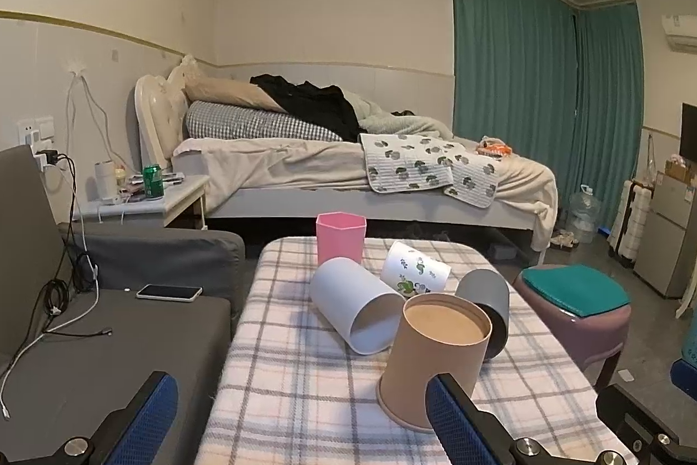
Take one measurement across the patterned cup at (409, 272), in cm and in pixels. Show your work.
Real size ≈ 8.2 cm
Edge pixels: (385, 260), (443, 290)
Size in the image = √((443 − 385)² + (290 − 260)²) = 65 px
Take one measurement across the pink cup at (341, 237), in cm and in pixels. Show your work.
Real size ≈ 6.0 cm
Edge pixels: (316, 238), (365, 237)
Size in the image = √((365 − 316)² + (238 − 237)²) = 49 px
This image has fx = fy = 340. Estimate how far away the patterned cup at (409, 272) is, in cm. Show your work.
Depth = focal length × real size ÷ size in the image = 340 × 8.2 ÷ 65 = 42.9 cm
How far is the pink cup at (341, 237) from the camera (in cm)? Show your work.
Depth = focal length × real size ÷ size in the image = 340 × 6.0 ÷ 49 = 41.6 cm
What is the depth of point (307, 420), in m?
0.267
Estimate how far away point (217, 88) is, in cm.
161.2
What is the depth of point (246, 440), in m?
0.247
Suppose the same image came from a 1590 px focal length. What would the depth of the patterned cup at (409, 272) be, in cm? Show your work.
Depth = focal length × real size ÷ size in the image = 1590 × 8.2 ÷ 65 = 200.6 cm
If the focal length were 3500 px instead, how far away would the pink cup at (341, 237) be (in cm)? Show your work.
Depth = focal length × real size ÷ size in the image = 3500 × 6.0 ÷ 49 = 428.6 cm
